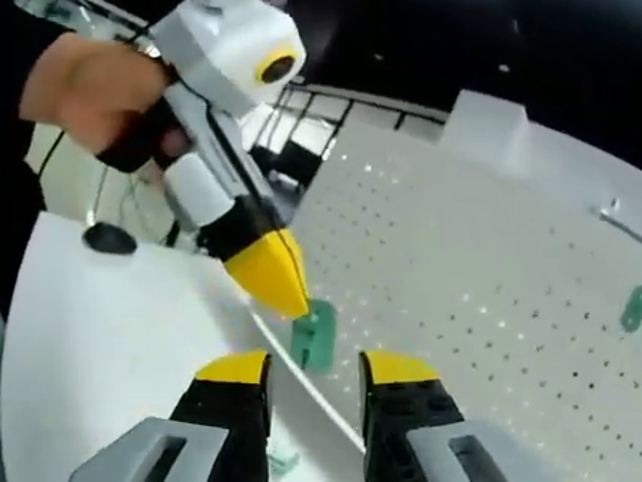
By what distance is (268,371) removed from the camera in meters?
0.095

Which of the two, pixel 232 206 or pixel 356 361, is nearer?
pixel 232 206

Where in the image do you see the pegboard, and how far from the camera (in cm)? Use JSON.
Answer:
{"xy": [511, 286], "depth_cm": 26.1}

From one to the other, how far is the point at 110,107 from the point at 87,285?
11.83 inches

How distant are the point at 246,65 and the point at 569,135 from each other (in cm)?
313.6

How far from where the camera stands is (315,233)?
450mm

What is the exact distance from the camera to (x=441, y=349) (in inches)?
11.67

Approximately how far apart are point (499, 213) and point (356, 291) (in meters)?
0.198

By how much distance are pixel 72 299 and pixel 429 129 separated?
3.917 m

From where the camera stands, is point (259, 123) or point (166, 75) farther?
point (259, 123)

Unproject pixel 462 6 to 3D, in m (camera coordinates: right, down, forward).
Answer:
(1.194, -1.885, 1.729)

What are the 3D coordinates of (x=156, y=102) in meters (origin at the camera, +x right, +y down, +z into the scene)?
(-0.081, -0.066, 0.121)

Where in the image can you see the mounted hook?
[634, 309]

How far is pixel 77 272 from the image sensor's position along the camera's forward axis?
316 millimetres

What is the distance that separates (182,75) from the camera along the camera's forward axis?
116 millimetres

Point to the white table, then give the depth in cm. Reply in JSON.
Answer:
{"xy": [110, 343], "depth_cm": 26.4}

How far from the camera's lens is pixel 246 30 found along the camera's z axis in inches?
4.63

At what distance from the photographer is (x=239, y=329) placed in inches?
17.58

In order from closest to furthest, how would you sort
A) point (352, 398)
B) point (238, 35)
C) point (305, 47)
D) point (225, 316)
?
1. point (238, 35)
2. point (352, 398)
3. point (225, 316)
4. point (305, 47)

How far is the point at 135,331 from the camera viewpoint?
308mm

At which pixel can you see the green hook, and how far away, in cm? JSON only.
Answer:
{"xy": [315, 336], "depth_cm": 15.2}
